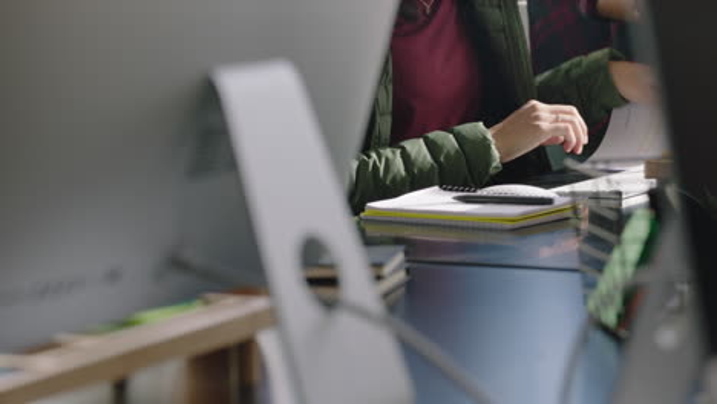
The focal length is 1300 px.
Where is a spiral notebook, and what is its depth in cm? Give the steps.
Location: (464, 213)
Opposite edges: (366, 208), (573, 215)
Apparent size = sqrt((573 - 366)^2 + (215 - 208)^2) = 207 px
Physical size: about 25.0 cm
Distance = focal length * physical size / apparent size = 1300 * 25.0 / 207 = 157.0 cm
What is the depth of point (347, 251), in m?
1.02
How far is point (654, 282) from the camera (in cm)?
93.8
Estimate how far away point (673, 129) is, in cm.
90.5
